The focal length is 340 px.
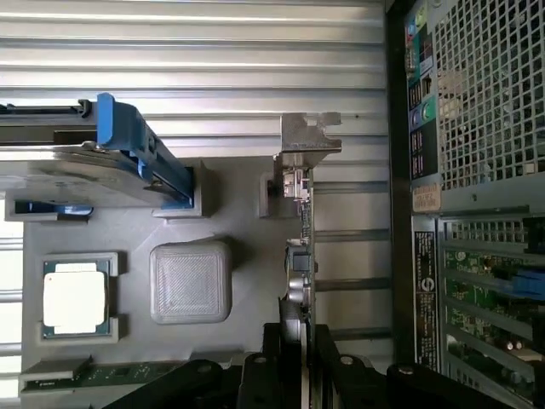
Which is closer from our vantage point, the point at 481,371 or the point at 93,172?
the point at 93,172

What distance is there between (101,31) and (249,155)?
0.161 metres

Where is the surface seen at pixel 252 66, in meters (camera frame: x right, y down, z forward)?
(-0.016, -0.118, 0.279)

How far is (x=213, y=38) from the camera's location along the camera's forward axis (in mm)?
279

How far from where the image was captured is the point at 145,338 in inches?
9.88

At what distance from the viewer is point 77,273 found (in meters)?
0.238

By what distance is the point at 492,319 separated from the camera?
25.2 centimetres

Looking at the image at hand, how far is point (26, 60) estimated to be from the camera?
0.270 m

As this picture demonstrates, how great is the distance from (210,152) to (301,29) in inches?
5.16

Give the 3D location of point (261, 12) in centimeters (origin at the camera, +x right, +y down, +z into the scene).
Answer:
(-0.9, -16.7, 28.3)

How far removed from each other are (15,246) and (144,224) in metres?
0.102

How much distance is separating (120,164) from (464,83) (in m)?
0.191

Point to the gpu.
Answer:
(304, 217)

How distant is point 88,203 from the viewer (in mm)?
229

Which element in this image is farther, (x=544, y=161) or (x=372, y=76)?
(x=372, y=76)

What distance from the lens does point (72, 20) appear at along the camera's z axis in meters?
0.275

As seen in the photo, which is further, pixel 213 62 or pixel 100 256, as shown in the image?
pixel 213 62

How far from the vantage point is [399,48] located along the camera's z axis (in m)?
0.264
